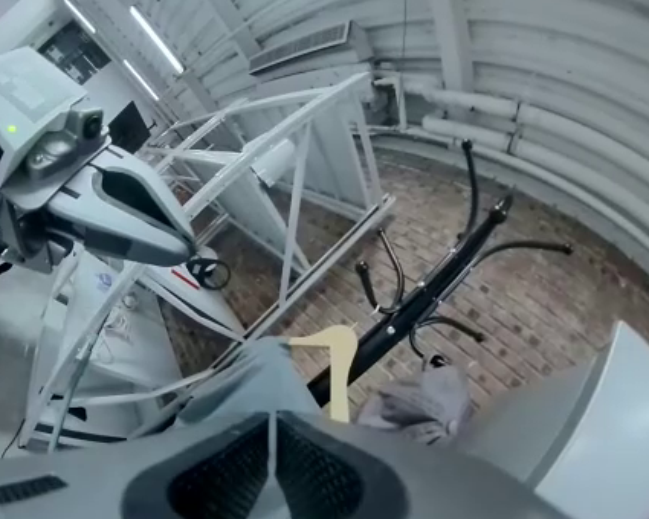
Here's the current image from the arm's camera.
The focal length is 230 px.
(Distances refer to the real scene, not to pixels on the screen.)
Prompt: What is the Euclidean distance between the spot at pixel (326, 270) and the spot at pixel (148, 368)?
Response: 91.1 cm

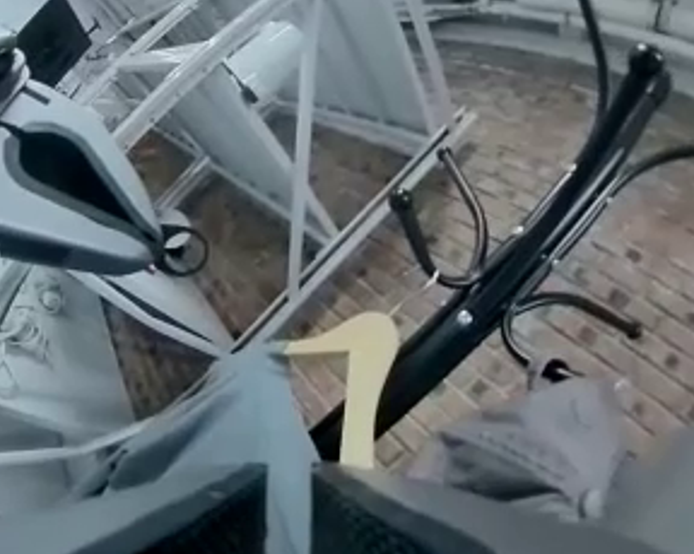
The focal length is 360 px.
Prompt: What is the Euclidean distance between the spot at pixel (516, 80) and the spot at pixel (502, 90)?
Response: 7.3 cm

